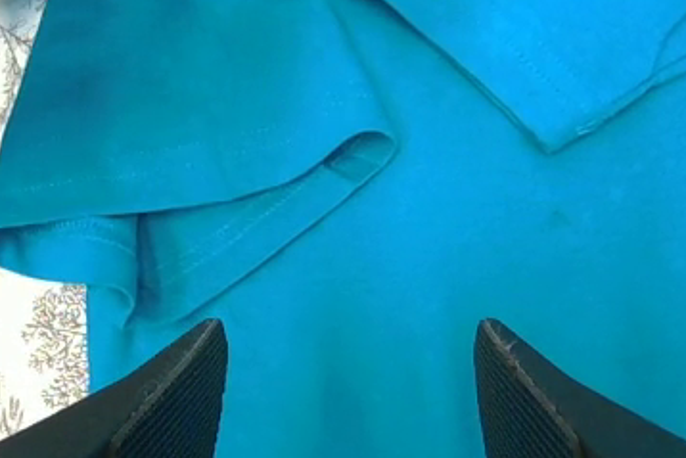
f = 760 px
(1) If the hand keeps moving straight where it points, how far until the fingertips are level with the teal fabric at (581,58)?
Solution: Approx. 4.1 inches.
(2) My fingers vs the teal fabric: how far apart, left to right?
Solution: 2.7 inches right.
